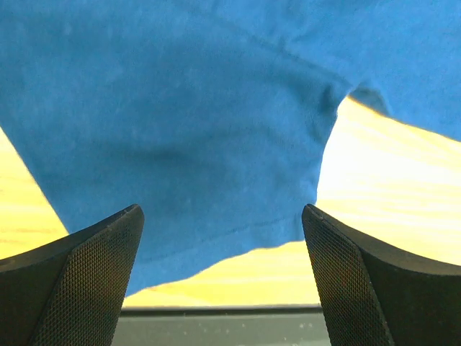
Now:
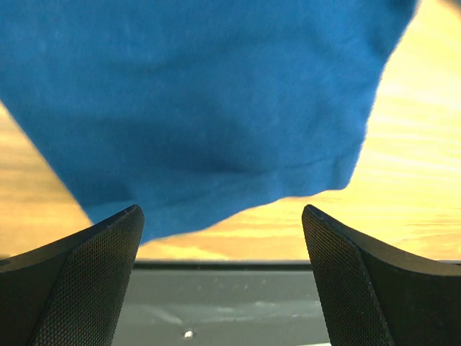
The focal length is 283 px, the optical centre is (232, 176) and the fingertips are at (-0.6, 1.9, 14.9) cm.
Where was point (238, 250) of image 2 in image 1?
[218, 297]
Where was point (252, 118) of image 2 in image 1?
[227, 187]
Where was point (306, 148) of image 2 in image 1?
[271, 209]
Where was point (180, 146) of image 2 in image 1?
[169, 210]
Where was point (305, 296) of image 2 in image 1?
[283, 339]
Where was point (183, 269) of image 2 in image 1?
[170, 315]
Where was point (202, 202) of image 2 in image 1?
[188, 254]
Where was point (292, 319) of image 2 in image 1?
out of view
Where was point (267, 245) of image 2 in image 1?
[244, 291]
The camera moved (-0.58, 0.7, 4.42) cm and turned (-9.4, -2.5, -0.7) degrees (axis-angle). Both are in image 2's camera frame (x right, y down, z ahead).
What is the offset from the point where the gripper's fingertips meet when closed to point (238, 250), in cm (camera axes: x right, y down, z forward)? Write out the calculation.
Match in image 1: (218, 297)
Lens distortion: small
With the camera's turn undone = (218, 297) rotated by (9.4, 2.5, 0.7) degrees = (230, 245)
Disparity in x = 230 - 238 = -8 px, too small to triangulate
Depth: about 20.7 cm
Right of the camera = (x - centre x) * depth / focal length = (238 - 232) * 20.7 / 283 = 0.4 cm
Down from the camera = (y - centre y) * depth / focal length = (250 - 176) * 20.7 / 283 = 5.4 cm
From the fingertips = (right, down, depth) - fingertips = (0.4, 5.4, 20.7) - (-0.6, 1.9, 14.9) = (1.0, 3.5, 5.8) cm
Would closing now pinch that exact spot? no
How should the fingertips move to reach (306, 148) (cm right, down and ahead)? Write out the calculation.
Match in image 1: (271, 209)
Lens distortion: small
With the camera's turn undone = (271, 209) rotated by (9.4, 2.5, 0.7) degrees = (283, 163)
Disparity in x = 283 - 306 = -23 px
Pixels from centre = 283 - 232 = 51 px
Depth = (focal length * move right - pixels from centre * move ahead) / disparity = (283 * (-0.58) - 51 * 4.42) / (-23) = (-164.14 - 225.42) / (-23) = -389.56 / (-23) = 16.9 cm
Right of the camera = (x - centre x) * depth / focal length = (306 - 232) * 16.9 / 283 = 4.4 cm
Down from the camera = (y - centre y) * depth / focal length = (148 - 176) * 16.9 / 283 = -1.7 cm
From the fingertips = (right, down, depth) - fingertips = (4.4, -1.7, 16.9) - (-0.6, 1.9, 14.9) = (5.0, -3.6, 2.0) cm
Would closing now pinch that exact spot? no
